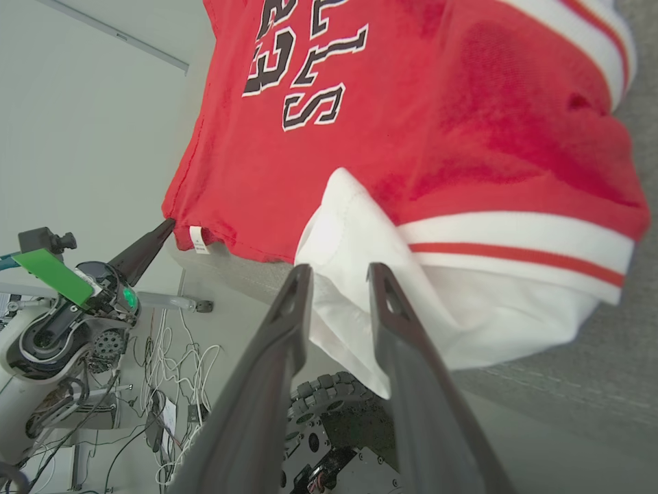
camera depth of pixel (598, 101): 8.3 centimeters
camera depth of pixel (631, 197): 8.5 centimeters
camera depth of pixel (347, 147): 18.1 centimeters
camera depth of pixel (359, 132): 17.4 centimeters
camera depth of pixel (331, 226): 13.1 centimeters
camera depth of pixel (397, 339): 7.3 centimeters
